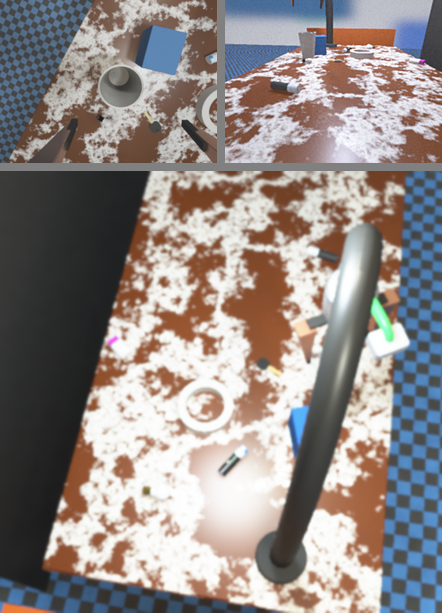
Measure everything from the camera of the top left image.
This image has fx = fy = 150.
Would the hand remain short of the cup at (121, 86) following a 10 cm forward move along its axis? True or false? True
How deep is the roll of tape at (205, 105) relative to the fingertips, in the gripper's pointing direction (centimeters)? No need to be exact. 16 cm ahead.
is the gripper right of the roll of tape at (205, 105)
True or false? False
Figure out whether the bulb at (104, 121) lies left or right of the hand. Left, as far as I can tell.
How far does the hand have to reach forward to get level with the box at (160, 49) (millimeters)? I'd say 109 mm.
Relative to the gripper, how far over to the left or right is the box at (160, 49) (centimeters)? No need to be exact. Around 6 cm to the right.
